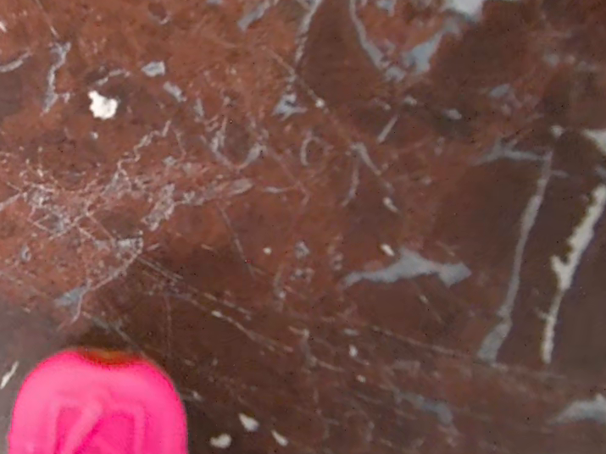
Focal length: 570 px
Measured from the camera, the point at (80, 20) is 0.110 m away.
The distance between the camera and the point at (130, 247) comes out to 0.112 m.
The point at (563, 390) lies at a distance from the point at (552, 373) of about 0.003 m.
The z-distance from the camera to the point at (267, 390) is 0.118 m.
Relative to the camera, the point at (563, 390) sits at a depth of 0.132 m.
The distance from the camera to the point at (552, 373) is 0.131 m.
